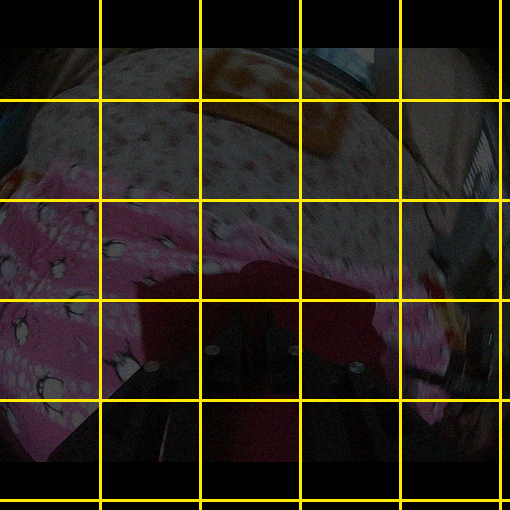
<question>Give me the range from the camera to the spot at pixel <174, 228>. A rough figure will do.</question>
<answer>Around 348 mm</answer>
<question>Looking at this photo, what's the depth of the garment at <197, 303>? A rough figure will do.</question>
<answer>Around 247 mm</answer>
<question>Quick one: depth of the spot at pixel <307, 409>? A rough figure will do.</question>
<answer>Around 50 mm</answer>
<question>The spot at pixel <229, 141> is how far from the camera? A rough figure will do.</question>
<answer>Around 364 mm</answer>
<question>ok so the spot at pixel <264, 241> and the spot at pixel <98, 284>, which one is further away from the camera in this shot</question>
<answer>The spot at pixel <264, 241></answer>
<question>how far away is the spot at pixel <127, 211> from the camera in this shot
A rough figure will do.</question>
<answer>Around 315 mm</answer>
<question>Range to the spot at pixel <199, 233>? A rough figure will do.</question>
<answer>Around 357 mm</answer>
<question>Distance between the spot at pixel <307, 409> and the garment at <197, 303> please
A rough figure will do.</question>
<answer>Around 218 mm</answer>
